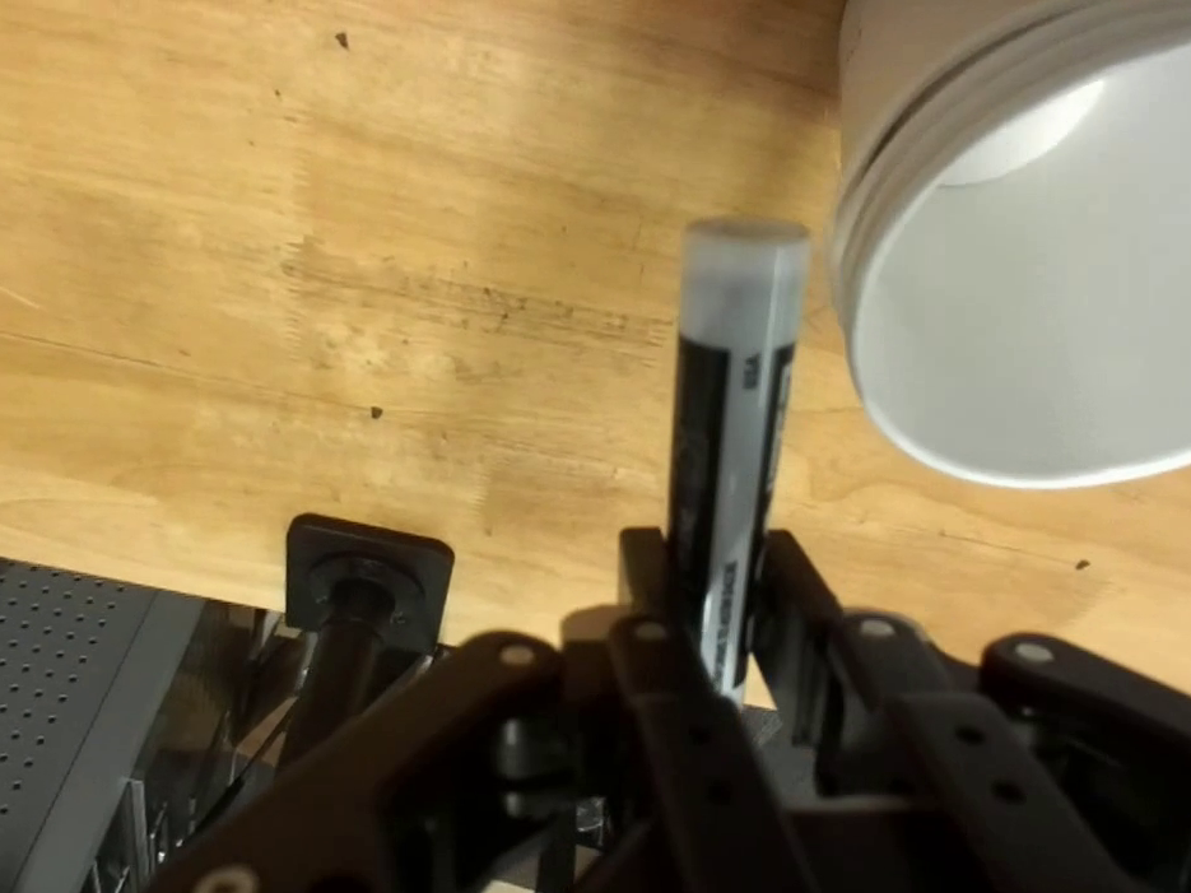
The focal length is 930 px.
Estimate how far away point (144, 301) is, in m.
0.35
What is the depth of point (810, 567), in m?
0.15
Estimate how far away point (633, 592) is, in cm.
14.6
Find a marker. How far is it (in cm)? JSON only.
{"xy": [735, 422], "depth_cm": 13.5}
